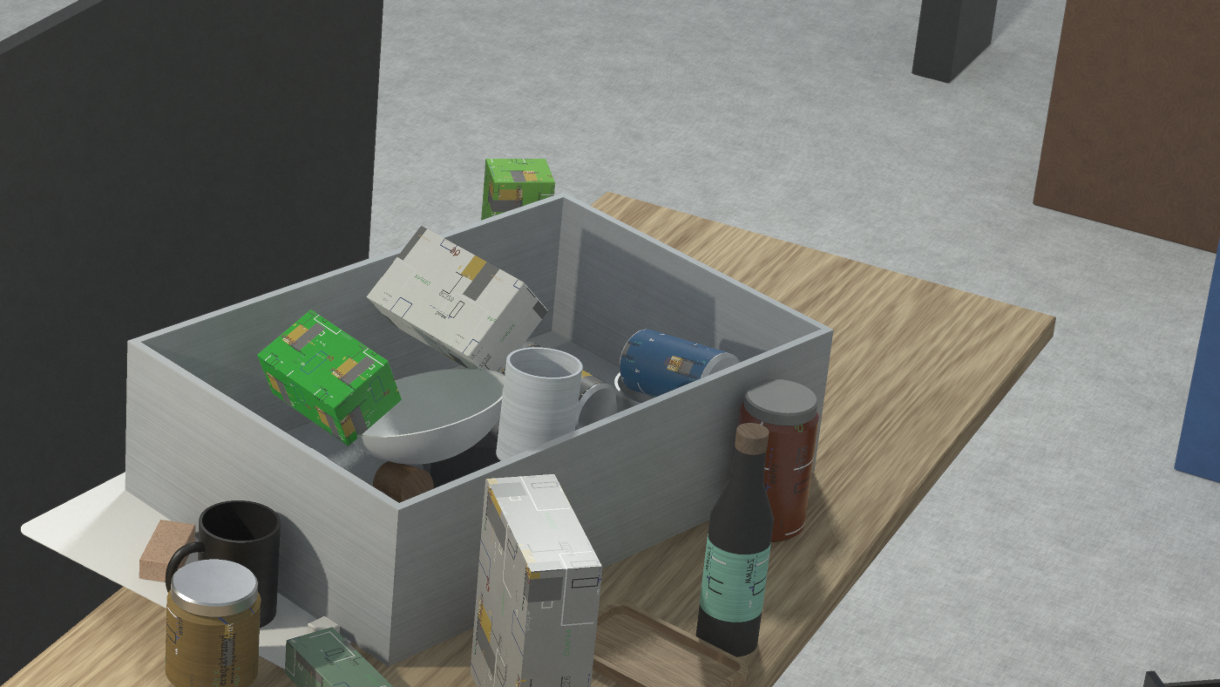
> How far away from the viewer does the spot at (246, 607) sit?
Approximately 2.79 meters.
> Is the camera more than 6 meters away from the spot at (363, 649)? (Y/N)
N
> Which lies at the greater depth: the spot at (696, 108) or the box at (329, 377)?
The more distant is the spot at (696, 108).
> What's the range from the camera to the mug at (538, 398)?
Depth: 2.96 meters.
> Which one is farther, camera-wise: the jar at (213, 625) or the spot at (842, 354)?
It would be the spot at (842, 354).
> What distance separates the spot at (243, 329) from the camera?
I'd estimate 3.15 meters.
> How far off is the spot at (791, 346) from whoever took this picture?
Its depth is about 3.16 meters.
